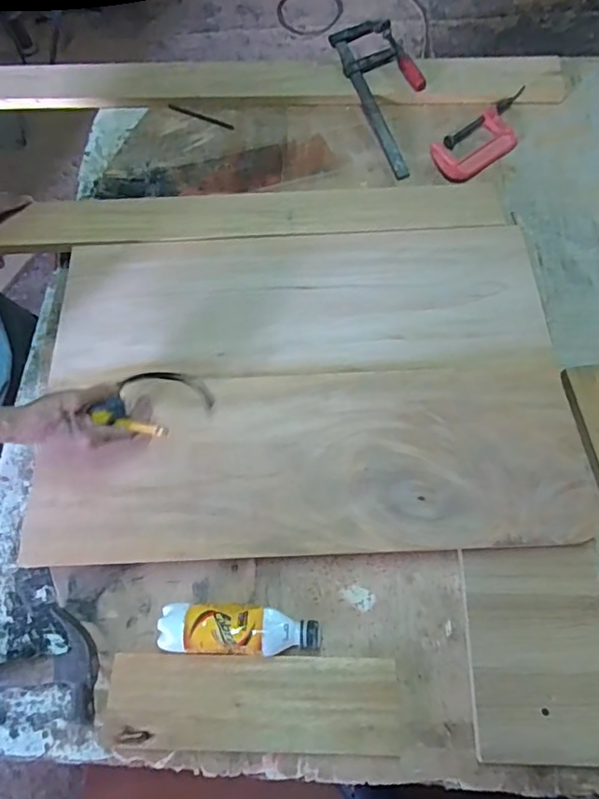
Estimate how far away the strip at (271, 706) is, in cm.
61.9
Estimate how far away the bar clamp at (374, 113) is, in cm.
100.0
